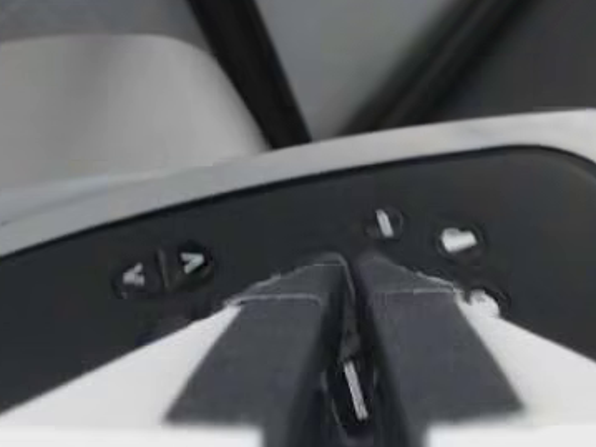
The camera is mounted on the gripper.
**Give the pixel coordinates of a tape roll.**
I don't see the tape roll anywhere in the frame.

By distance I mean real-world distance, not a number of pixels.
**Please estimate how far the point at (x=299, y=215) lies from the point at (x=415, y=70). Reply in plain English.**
The distance of the point at (x=299, y=215) from the point at (x=415, y=70) is about 37.4 cm.

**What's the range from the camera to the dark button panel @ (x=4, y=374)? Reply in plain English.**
Looking through the camera, the dark button panel @ (x=4, y=374) is about 21.2 cm away.

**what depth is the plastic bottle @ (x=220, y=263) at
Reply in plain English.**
I don't see a plastic bottle.

